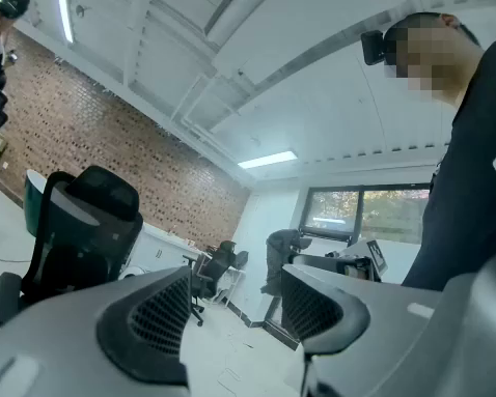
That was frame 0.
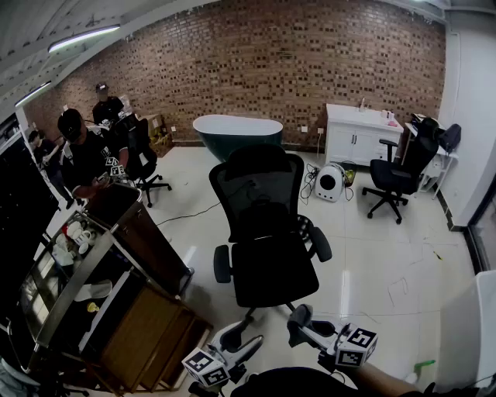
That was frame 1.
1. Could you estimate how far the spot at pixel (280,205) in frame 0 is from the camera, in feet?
Close to 10 ft.
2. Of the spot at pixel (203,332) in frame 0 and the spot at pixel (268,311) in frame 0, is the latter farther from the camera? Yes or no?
Yes
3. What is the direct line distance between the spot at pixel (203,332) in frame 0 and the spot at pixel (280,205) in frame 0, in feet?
roughly 8 ft
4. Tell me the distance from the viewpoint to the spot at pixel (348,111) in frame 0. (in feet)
I'd say 5 ft.
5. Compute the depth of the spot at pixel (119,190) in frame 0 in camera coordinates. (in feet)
Estimated at 2 ft.
